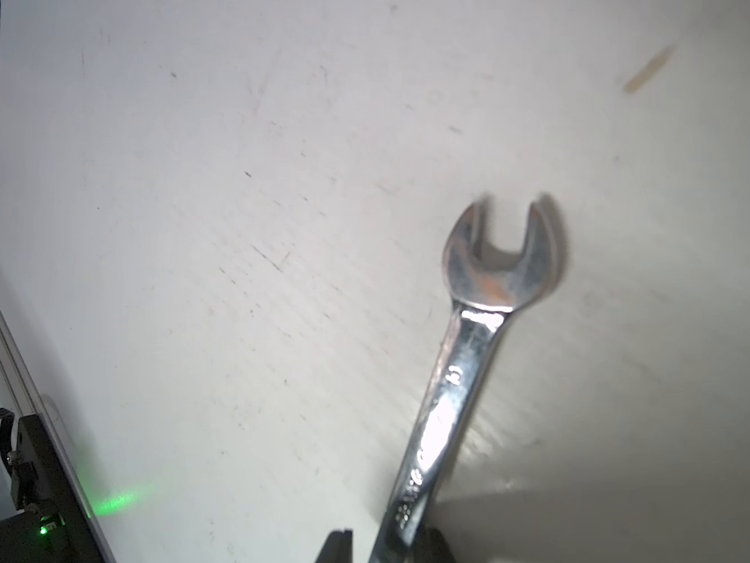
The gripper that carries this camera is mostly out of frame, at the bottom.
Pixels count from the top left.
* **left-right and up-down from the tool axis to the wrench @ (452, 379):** Right 1.6 cm and up 4.2 cm.
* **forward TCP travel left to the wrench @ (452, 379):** 0.8 cm.
